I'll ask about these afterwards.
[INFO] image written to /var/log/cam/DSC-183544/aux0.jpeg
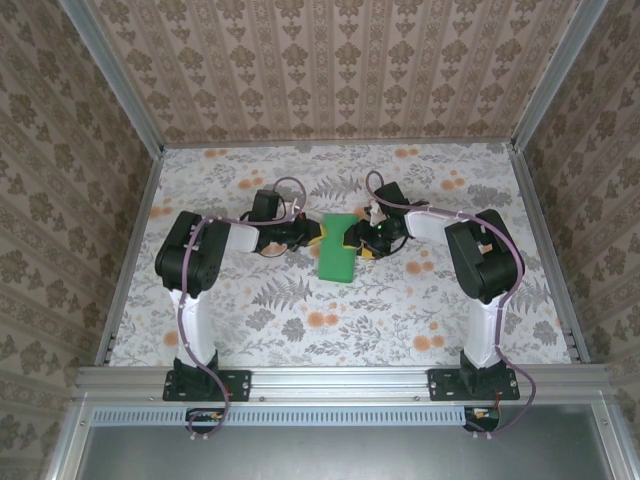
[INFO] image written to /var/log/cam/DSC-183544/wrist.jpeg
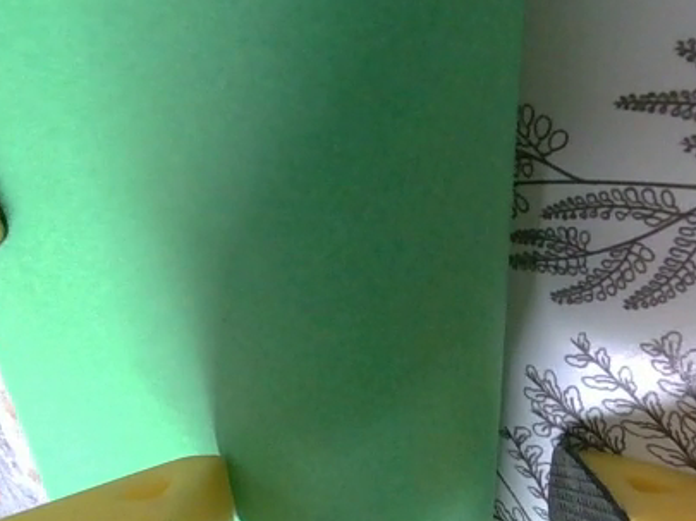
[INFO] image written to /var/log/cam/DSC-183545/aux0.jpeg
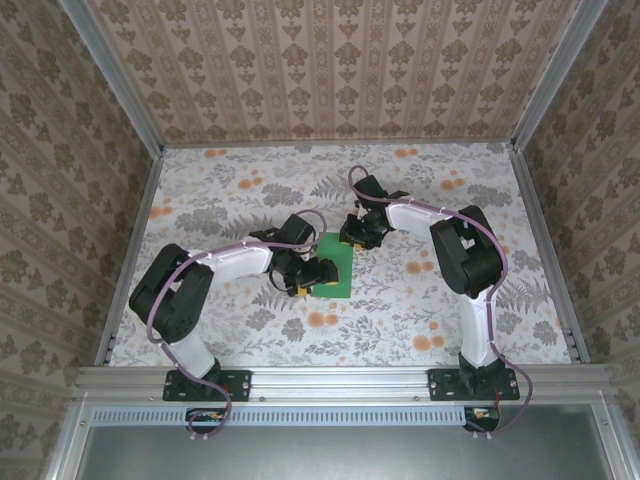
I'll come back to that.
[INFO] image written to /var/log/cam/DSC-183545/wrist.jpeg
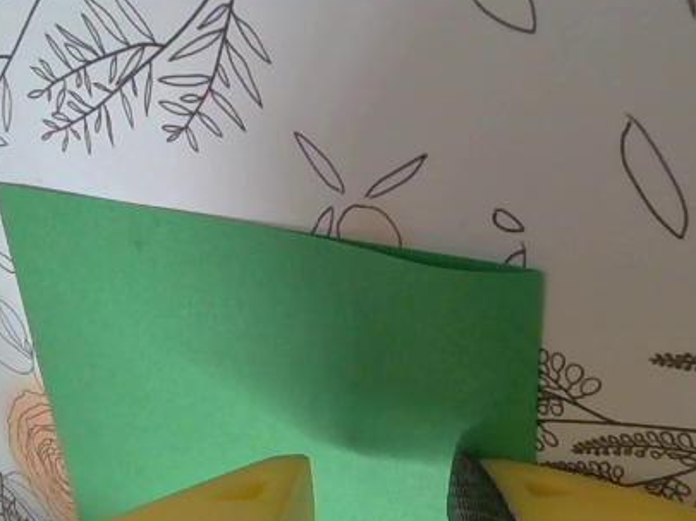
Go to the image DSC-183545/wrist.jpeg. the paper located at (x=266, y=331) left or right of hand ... left
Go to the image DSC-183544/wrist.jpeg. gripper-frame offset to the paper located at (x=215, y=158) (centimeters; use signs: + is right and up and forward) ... (-2, 5, 0)
